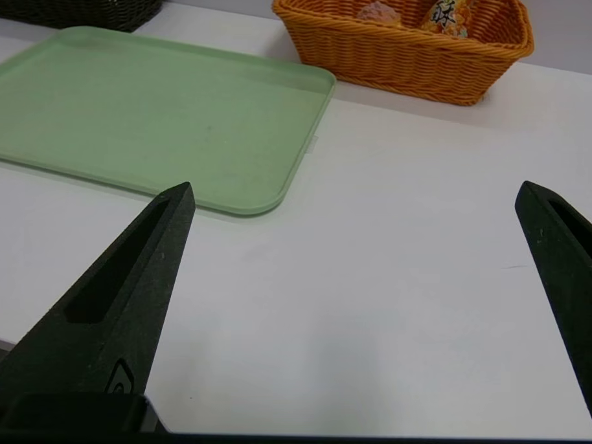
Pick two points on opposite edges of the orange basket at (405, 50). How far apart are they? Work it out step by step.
Physical size ≈ 26.8 cm
Edges: (293, 42), (534, 42)
Size in the image = 534 - 293 = 241 px
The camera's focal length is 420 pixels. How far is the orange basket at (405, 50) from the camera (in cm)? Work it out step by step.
Depth = focal length × physical size / size in the image = 420 × 26.8 / 241 = 46.7 cm
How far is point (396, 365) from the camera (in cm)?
27.2
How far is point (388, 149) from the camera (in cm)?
43.9
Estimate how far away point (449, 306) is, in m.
0.31
